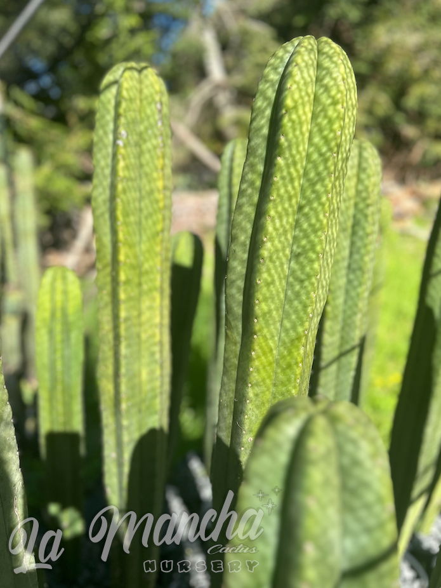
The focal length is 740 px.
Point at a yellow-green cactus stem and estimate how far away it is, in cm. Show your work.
Position in the image: (281, 239)
Edges: (221, 503), (319, 39)
Apparent size = √((319 − 221)² + (503 − 39)²) = 474 px
Physical size ≈ 42.0 cm
Depth = focal length × physical size / apparent size = 740 × 42.0 / 474 = 65.6 cm
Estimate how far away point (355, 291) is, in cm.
83.0
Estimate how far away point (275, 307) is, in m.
0.660
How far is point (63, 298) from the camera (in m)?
0.920
